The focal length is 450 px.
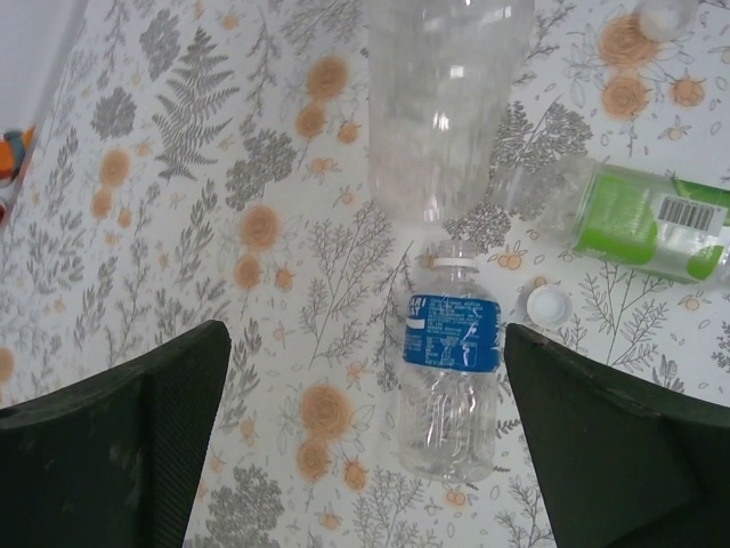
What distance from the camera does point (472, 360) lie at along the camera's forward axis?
11.23 inches

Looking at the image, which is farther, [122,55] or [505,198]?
[122,55]

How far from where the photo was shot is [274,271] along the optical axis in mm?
402

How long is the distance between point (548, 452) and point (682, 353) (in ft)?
0.82

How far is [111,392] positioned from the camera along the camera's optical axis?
3.50 inches

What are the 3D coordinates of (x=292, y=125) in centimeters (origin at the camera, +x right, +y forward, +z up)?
(-6.2, 40.7, 13.7)

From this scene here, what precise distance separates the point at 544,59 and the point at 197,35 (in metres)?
0.34

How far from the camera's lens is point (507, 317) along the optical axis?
13.18 inches

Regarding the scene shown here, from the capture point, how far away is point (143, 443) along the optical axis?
96 mm

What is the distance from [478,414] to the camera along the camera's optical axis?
332 millimetres

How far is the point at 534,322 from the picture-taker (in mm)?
324

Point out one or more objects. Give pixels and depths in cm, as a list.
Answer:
- blue-label bottle [451, 365]: 28.8 cm
- green-label bottle [650, 223]: 25.8 cm
- plain bottle [445, 103]: 36.2 cm
- loose white cap [548, 304]: 31.9 cm

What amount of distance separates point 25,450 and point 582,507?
0.10 metres

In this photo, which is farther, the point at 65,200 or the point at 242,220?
the point at 65,200

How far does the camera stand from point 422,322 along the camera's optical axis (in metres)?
0.29

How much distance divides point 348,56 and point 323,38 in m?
0.03

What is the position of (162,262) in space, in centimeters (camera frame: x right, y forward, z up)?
(-19.7, 44.3, 1.3)
